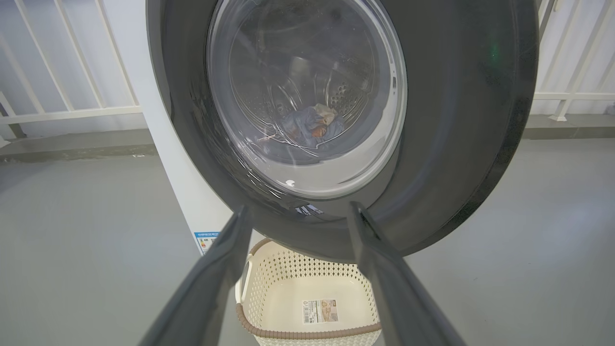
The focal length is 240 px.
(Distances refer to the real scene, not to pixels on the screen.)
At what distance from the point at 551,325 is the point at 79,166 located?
5.790 feet

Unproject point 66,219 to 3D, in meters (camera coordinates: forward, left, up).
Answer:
(0.781, 0.838, -0.179)

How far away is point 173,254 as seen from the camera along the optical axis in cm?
65.3

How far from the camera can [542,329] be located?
0.449m

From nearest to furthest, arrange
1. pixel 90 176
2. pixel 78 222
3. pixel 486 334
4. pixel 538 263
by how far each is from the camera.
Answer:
pixel 486 334, pixel 538 263, pixel 78 222, pixel 90 176

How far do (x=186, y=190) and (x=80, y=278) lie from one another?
1.424 feet

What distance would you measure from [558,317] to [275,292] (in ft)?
2.031

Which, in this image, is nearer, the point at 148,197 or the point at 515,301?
the point at 515,301

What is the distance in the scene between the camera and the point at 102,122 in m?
1.184

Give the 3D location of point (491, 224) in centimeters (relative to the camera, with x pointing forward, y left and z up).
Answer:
(71.8, -57.7, -17.6)

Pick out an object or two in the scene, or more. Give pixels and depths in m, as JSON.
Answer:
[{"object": "cream basket", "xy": [312, 300], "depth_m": 0.532}]

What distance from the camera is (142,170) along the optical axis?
3.436ft

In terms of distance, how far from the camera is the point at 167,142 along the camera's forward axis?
432 mm

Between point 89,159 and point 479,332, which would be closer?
point 479,332

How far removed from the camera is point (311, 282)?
570 millimetres

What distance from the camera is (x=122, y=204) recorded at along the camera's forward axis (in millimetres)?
840

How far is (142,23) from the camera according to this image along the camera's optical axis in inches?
12.94

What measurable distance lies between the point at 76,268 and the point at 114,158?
2.330ft
